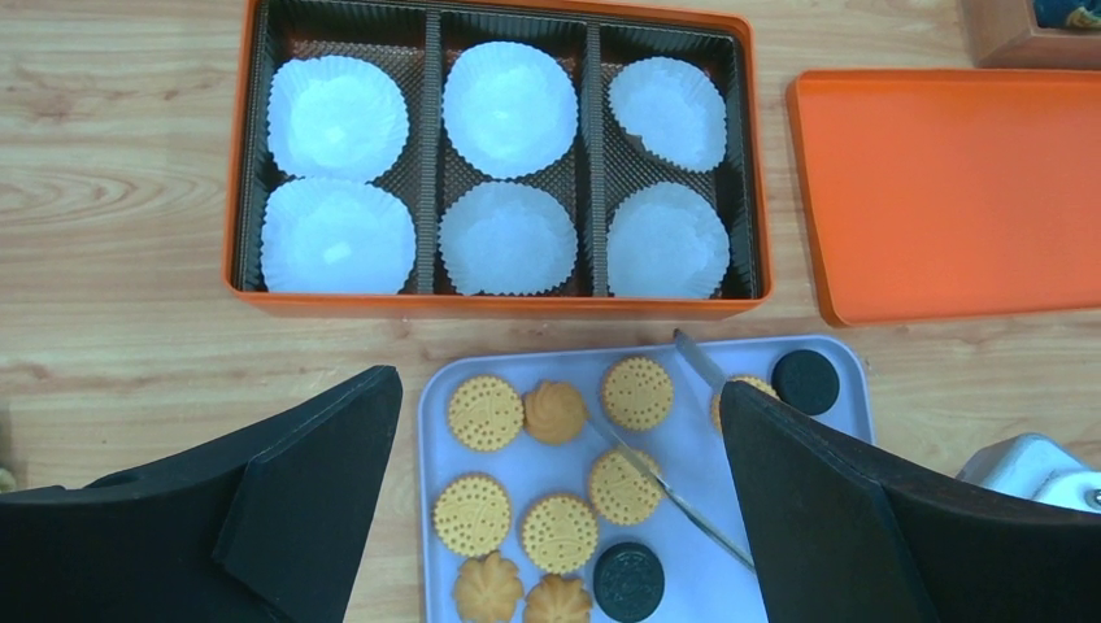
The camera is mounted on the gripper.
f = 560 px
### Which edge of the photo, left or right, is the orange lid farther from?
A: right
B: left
B

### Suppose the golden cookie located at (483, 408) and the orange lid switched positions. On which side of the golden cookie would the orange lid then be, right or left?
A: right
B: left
B

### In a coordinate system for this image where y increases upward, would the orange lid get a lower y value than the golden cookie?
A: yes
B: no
B

